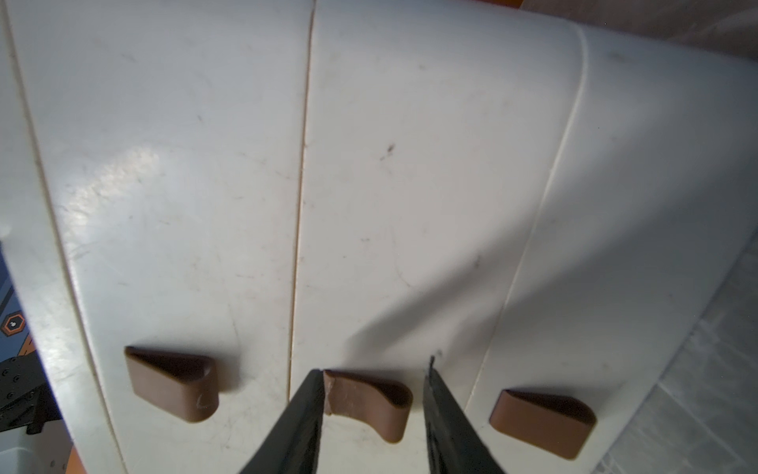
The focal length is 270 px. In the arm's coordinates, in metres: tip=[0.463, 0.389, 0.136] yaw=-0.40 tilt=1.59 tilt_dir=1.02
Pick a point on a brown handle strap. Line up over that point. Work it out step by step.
Brown handle strap: at (367, 399)
Spot straight below the gripper: (689, 427)
Offset right in the image ≈ -0.013 m
Offset up in the image ≈ 0.005 m
Image right, in the arm's axes = (cos(yaw), sin(yaw)) = (cos(-0.40), sin(-0.40)) = (0.921, -0.389)
Image up, in the arm's axes = (-sin(yaw), cos(yaw)) = (0.389, 0.921)
Move = offset right * image right + offset up * image up = -0.013 * (0.921, -0.389) + 0.005 * (0.389, 0.921) = (-0.010, 0.010) m
New position = tip + move = (0.463, 0.389) + (-0.010, 0.010) = (0.453, 0.399) m
Length of the move = sqrt((-0.010)^2 + 0.010^2) = 0.014 m
Lined up to begin with (within 0.02 m)? 0.014 < 0.02, so yes
